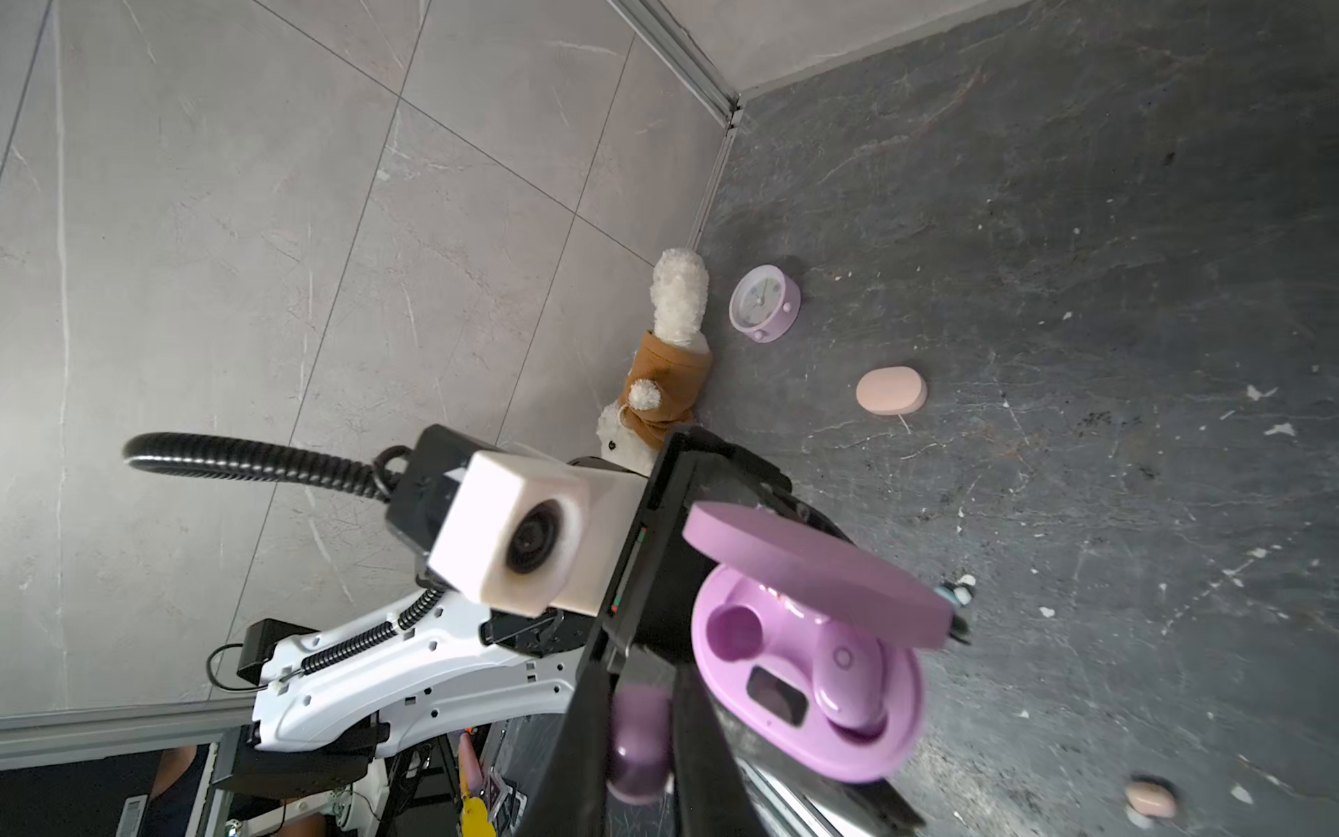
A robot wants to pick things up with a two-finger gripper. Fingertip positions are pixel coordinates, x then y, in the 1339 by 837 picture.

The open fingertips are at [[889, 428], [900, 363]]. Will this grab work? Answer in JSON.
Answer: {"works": true}

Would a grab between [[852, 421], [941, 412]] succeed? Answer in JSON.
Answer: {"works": false, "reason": "slips"}

